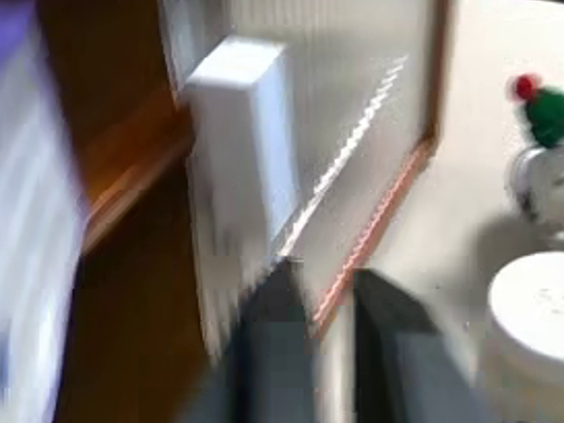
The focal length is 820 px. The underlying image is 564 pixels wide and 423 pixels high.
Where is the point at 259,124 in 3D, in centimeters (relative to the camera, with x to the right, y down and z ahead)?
(-0.7, -2.5, 23.9)

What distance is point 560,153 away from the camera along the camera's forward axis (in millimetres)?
430

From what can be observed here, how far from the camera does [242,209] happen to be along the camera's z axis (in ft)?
0.86

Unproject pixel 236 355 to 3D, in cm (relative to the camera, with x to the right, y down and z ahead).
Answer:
(-0.5, 1.6, 9.2)

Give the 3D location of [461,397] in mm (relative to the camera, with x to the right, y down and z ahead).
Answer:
(19, 19, 85)

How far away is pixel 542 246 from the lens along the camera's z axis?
49.3 cm

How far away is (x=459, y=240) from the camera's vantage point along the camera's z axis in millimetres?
504

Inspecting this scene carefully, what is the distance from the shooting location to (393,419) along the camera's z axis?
80 mm

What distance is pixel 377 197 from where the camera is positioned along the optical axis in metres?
0.46

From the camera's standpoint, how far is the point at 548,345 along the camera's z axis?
0.29m

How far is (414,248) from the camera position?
50.4 centimetres

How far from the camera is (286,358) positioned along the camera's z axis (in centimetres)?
8.9
